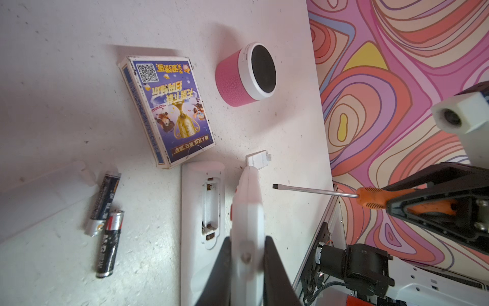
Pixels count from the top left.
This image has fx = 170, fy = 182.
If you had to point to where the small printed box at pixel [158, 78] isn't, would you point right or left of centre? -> right
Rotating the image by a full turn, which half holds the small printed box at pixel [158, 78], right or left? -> left
